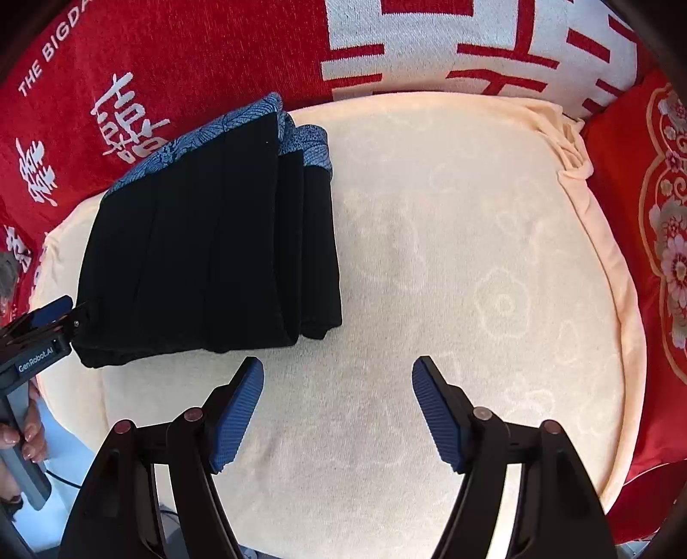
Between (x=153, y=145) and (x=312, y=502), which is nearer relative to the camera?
(x=312, y=502)

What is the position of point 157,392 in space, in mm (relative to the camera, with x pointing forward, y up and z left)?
(192, -93, 171)

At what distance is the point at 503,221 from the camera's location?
0.537ft

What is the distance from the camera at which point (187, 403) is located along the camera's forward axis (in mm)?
182

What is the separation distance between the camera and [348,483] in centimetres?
15.1

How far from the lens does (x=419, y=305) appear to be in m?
0.17

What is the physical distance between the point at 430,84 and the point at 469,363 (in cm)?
24.0

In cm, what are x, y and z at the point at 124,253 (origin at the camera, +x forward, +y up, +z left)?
(15.5, 3.1, 16.8)

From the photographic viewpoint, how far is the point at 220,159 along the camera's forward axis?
6.08 inches

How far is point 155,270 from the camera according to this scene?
5.57 inches

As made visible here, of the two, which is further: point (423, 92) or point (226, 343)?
point (423, 92)

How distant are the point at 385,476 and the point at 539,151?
0.978 ft

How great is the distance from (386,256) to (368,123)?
0.13 m

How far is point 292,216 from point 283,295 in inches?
1.83

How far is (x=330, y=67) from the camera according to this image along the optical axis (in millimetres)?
164

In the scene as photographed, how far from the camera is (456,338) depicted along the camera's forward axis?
157mm

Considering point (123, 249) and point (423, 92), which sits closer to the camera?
point (123, 249)

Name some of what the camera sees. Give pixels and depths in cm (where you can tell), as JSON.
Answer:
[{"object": "folded pants", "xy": [210, 253], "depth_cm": 13.6}, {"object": "red floral pillow", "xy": [661, 240]}, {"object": "cream cushion", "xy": [494, 279], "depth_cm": 15.8}]
